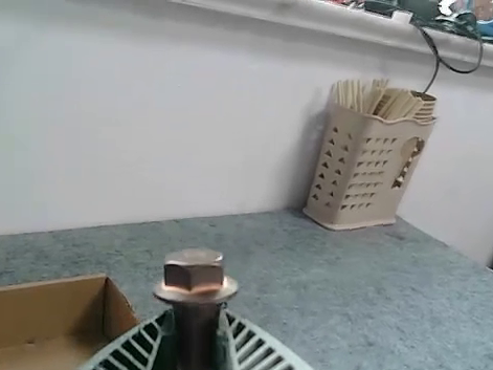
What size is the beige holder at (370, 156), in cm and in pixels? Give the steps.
True span ≈ 15.7 cm
Opposite edges: (353, 228), (381, 119)
Span in pixels = √((381 - 353)² + (228 - 119)²) = 113 px
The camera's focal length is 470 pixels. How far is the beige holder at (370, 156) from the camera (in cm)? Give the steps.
Depth = focal length × true span / span in pixels = 470 × 15.7 / 113 = 65.3 cm
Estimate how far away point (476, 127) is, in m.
0.825
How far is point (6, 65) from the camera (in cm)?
41.3
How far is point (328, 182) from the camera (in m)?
0.652
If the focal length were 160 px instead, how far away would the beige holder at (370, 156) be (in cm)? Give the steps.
Depth = focal length × true span / span in pixels = 160 × 15.7 / 113 = 22.2 cm
